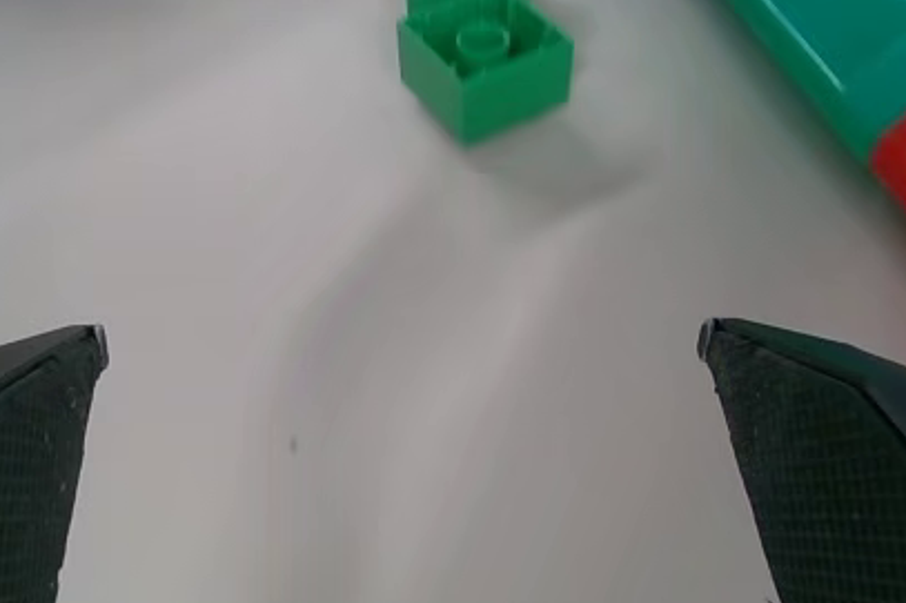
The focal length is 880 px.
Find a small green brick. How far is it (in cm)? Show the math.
Pixel: (484, 58)
Edges: (415, 91), (558, 28)
Span in the image = sqrt((558 - 415)^2 + (91 - 28)^2) = 156 px
Physical span: about 3.9 cm
Distance from the camera = focal length * physical span / span in the image = 880 * 3.9 / 156 = 22.0 cm
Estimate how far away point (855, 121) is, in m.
0.178
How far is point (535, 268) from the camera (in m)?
0.205
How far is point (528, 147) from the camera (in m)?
0.229
